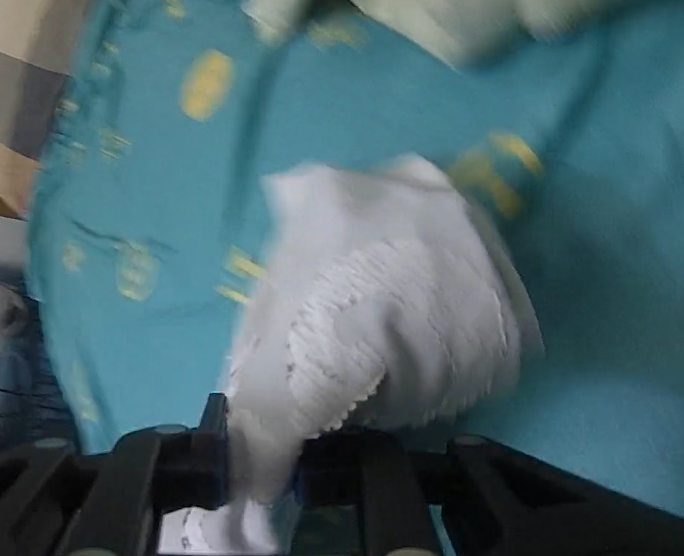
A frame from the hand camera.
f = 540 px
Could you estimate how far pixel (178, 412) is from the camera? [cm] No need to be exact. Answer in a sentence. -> The distance from the camera to pixel (178, 412) is 44 cm.
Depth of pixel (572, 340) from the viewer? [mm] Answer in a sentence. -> The depth of pixel (572, 340) is 207 mm.
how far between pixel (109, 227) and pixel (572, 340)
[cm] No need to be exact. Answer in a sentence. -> The distance of pixel (109, 227) from pixel (572, 340) is about 56 cm.
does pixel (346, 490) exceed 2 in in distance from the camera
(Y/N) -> Y
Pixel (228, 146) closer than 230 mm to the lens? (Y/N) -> N
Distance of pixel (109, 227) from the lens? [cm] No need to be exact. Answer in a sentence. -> Seen from the camera, pixel (109, 227) lies at a depth of 61 cm.
